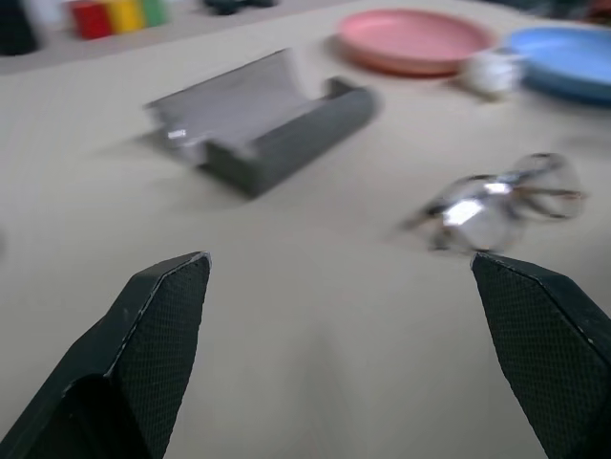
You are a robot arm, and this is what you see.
Based on this photo, what's the distance between the surface at x=468, y=96 and the surface at x=558, y=410? No need to be exact. Tell me briefly.
=> Around 40 cm.
4 cm: is the surface at x=558, y=410 farther than that from the camera? Reply YES or NO.
=> YES
Verify: the surface at x=468, y=96 has smaller depth from the camera than the surface at x=426, y=245. Reply YES or NO.
=> NO
